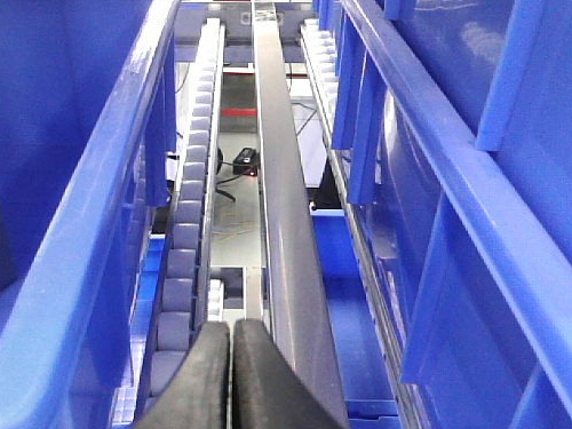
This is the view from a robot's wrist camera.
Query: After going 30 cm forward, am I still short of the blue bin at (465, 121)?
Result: no
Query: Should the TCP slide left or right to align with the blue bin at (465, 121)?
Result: right
